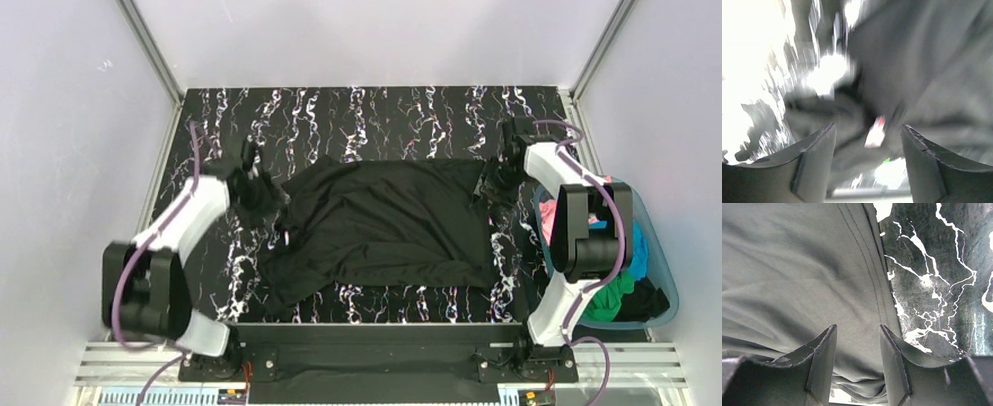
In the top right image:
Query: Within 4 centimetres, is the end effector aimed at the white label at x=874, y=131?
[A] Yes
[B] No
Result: [B]
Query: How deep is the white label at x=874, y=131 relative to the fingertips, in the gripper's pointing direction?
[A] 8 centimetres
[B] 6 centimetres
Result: [B]
